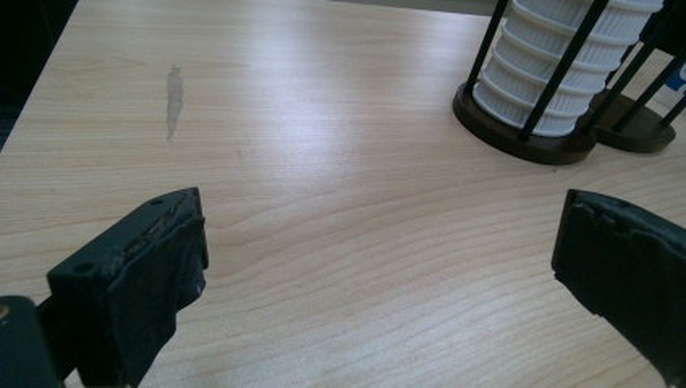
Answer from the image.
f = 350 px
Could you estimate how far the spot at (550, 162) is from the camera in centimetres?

24.0 cm.

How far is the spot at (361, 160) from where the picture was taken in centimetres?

20.8 cm.

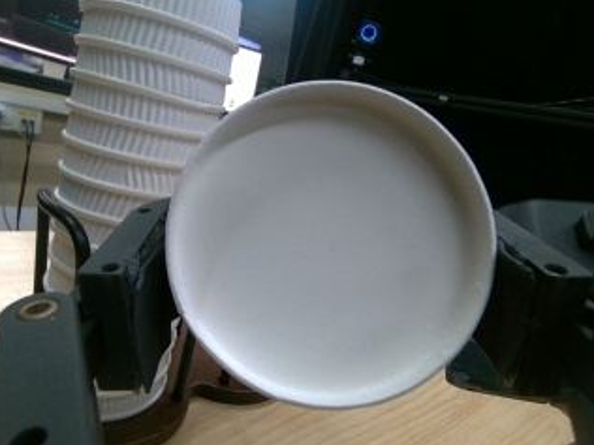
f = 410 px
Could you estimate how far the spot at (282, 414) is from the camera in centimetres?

28.4 cm.

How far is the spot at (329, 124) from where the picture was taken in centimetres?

8.8 cm.

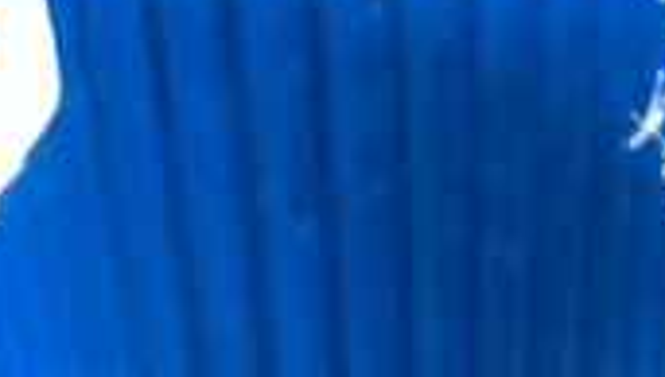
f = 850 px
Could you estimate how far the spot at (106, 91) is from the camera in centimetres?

4.9 cm.

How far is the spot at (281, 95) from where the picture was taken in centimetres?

4.8 cm.

